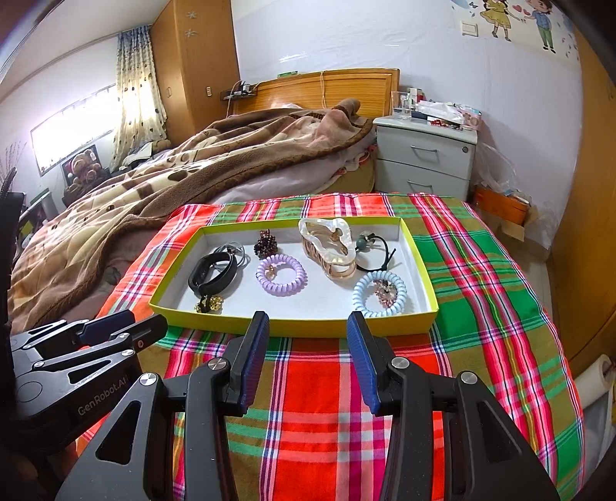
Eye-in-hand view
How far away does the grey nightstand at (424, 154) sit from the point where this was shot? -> The camera is 73.7 cm from the grey nightstand at (424, 154).
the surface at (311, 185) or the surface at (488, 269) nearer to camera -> the surface at (488, 269)
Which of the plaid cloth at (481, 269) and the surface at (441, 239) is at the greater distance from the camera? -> The surface at (441, 239).
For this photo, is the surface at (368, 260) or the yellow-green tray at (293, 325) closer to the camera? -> The nearer one is the yellow-green tray at (293, 325).
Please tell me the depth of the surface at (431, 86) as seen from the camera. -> The surface at (431, 86) sits about 88.6 cm away.
